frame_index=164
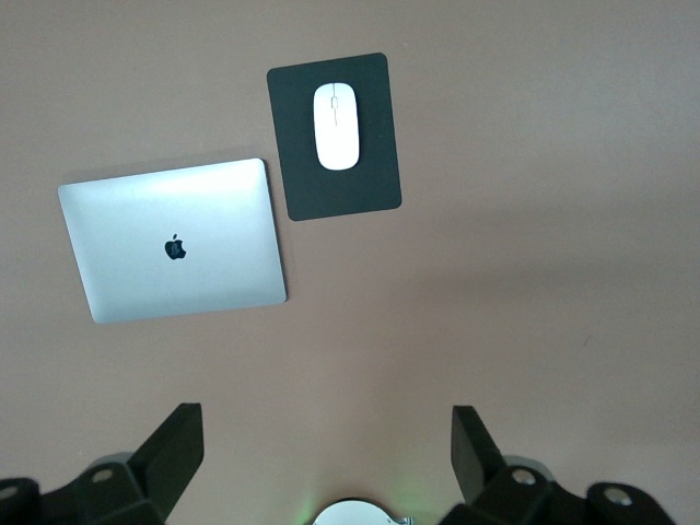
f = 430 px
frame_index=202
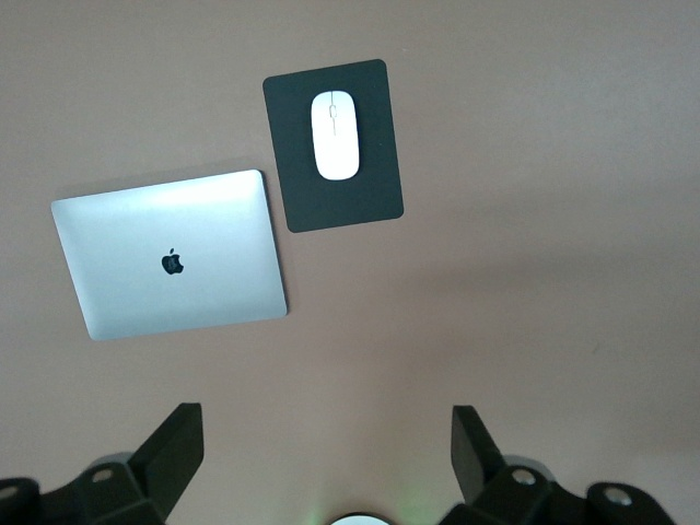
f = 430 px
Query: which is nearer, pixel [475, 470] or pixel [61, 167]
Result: Pretty sure it's pixel [475, 470].
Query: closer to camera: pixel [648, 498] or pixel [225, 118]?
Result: Pixel [648, 498] is closer to the camera.
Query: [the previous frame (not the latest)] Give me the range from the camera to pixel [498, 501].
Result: Looks like 9.5 centimetres.
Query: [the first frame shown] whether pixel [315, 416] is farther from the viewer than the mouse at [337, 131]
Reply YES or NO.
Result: YES
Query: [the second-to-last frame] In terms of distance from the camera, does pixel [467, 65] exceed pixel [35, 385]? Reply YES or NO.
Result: NO
